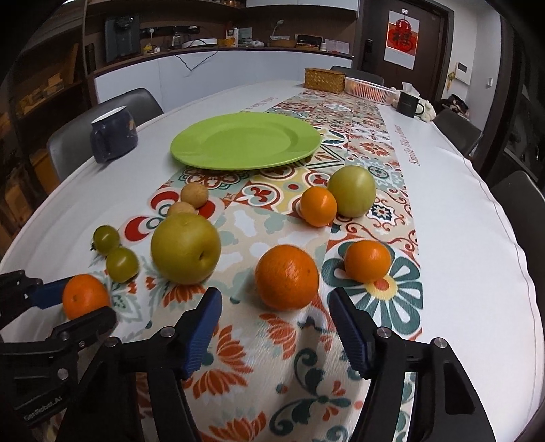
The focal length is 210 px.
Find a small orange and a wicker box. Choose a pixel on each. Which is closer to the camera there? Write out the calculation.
Small orange: pixel (286, 272), depth ≈ 11.4 cm
Wicker box: pixel (324, 80), depth ≈ 69.2 cm
Comparison: 11.4 < 69.2
Closer: small orange
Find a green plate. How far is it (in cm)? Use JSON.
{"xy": [241, 140], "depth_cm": 29.6}
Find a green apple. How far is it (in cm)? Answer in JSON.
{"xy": [186, 246], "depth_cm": 11.5}
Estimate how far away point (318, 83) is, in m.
0.71
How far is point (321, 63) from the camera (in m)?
1.36
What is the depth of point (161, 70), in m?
0.75
